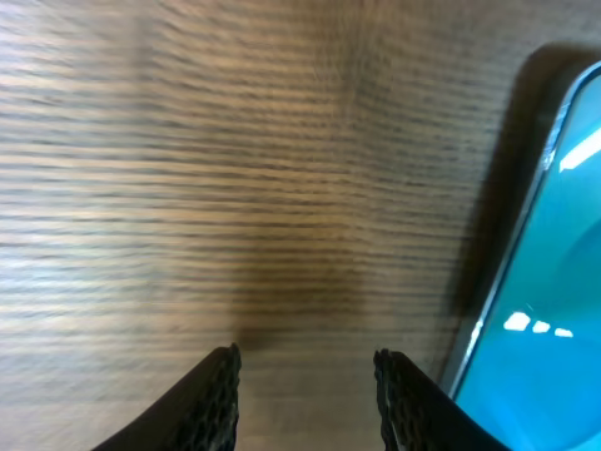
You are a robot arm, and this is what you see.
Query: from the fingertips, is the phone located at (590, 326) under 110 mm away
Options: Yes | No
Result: Yes
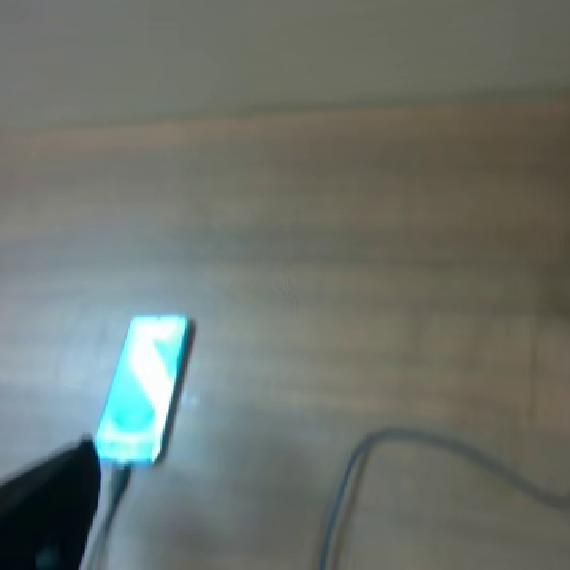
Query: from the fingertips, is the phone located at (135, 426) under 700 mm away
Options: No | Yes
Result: Yes
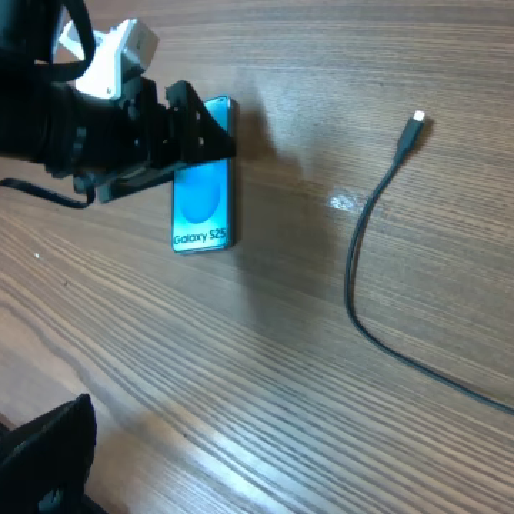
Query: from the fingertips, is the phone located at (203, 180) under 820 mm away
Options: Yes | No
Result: Yes
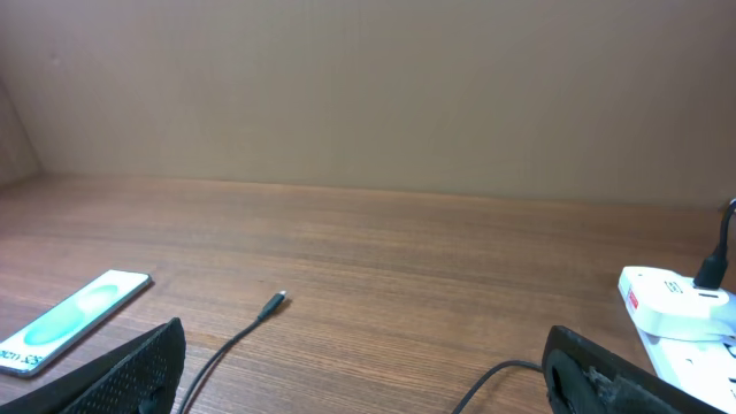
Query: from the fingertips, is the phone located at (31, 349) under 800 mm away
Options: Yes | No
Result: Yes
